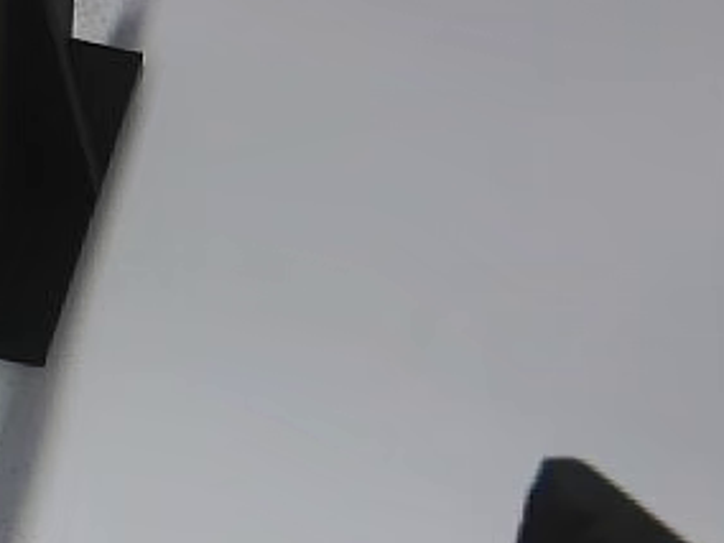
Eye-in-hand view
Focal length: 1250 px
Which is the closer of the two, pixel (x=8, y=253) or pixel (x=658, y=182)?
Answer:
pixel (x=8, y=253)
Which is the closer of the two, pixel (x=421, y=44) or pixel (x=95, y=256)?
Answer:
pixel (x=95, y=256)
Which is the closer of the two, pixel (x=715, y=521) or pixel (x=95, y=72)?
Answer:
pixel (x=715, y=521)
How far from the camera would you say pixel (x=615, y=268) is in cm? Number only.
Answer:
49
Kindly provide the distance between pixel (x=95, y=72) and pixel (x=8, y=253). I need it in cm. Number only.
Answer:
10
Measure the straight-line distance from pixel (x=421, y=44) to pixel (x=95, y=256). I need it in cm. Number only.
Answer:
19
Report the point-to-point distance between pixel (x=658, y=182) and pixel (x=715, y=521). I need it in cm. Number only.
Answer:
15
